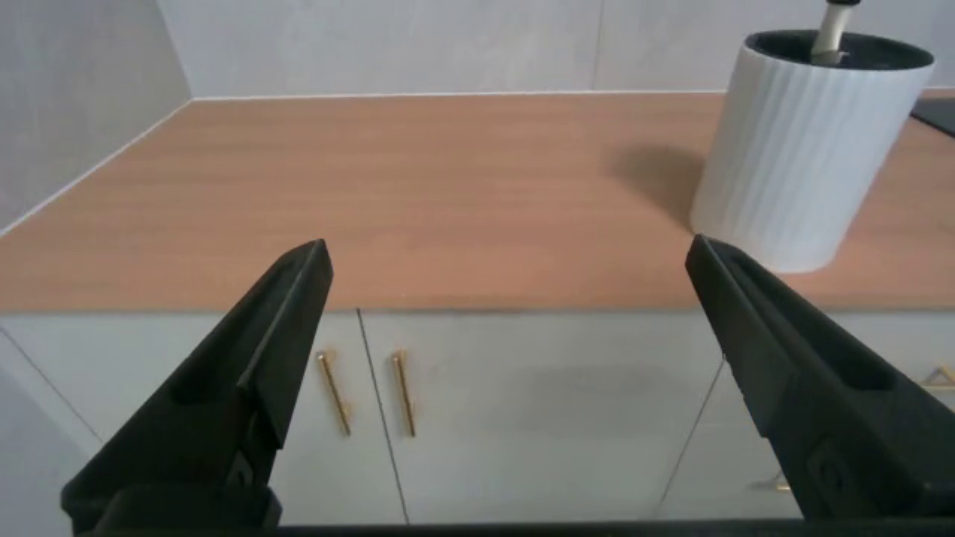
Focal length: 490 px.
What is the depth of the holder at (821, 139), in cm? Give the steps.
True size ~ 15.1 cm
Endpoints: (728, 90), (878, 170)
Apparent size = sqrt((878 - 728)**2 + (170 - 90)**2) = 170 px
Distance from the camera = focal length * true size / apparent size = 490 * 15.1 / 170 = 43.5 cm
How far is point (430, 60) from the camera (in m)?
0.92
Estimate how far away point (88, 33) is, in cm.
69.9
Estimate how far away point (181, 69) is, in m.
0.89
